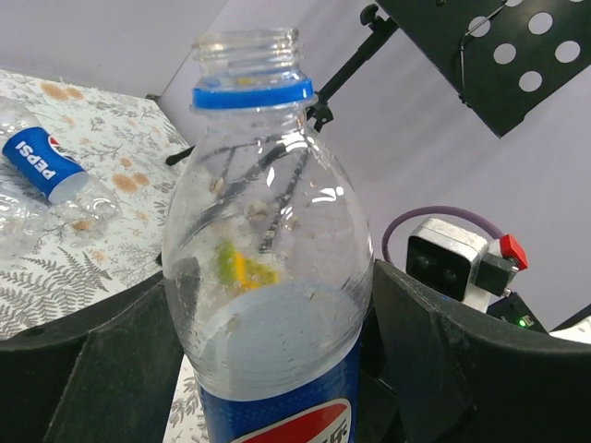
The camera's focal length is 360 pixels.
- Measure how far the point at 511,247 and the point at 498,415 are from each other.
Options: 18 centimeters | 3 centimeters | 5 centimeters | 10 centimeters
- 18 centimeters
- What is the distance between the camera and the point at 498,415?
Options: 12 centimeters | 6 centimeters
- 6 centimeters
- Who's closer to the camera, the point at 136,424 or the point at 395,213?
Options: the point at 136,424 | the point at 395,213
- the point at 136,424
